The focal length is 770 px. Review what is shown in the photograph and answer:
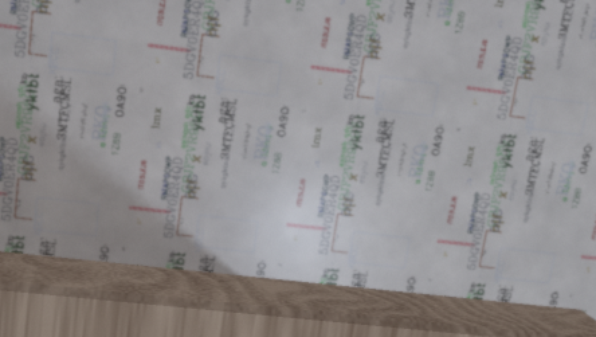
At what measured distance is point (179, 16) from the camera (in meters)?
0.909

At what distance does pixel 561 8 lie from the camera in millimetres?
995

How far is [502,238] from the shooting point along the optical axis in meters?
1.038

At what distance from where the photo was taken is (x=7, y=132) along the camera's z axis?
0.895 m

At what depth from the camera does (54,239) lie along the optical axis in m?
0.928

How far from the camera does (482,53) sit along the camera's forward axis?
3.236 ft

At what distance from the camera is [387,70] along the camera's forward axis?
3.175ft
